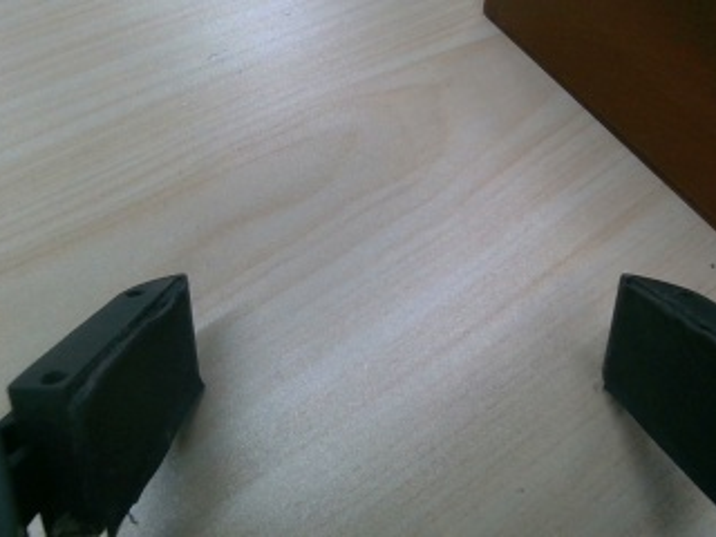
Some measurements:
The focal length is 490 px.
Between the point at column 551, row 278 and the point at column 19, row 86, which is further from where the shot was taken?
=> point at column 19, row 86
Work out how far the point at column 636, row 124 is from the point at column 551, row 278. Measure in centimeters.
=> 4.7
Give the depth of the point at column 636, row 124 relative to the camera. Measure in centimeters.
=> 12.0
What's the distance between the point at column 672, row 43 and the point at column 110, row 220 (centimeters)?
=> 13.1
